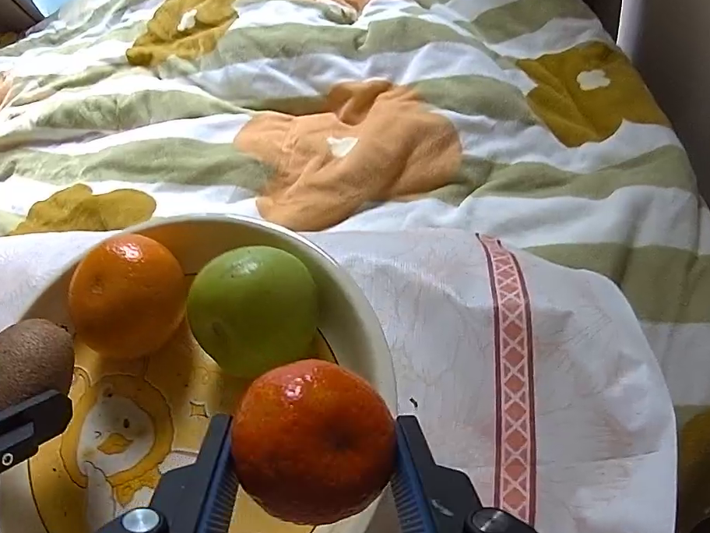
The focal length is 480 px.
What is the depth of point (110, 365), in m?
0.225
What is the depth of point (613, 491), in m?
0.150
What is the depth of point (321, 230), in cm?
50.5
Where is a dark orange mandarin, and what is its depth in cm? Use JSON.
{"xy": [311, 440], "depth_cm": 9.6}
